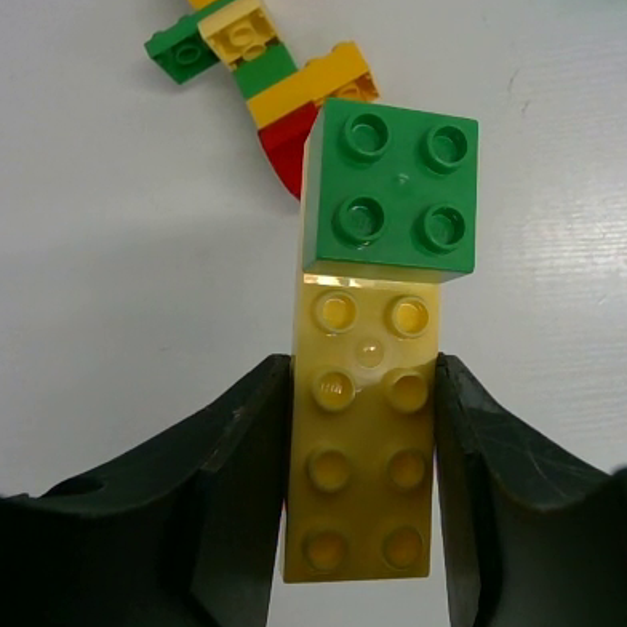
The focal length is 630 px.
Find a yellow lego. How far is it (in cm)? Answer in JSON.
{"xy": [360, 474], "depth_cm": 13.2}
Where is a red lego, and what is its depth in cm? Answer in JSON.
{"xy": [282, 138], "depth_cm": 29.5}
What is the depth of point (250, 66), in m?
0.322
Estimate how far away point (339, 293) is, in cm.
13.0
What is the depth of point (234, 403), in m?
0.109
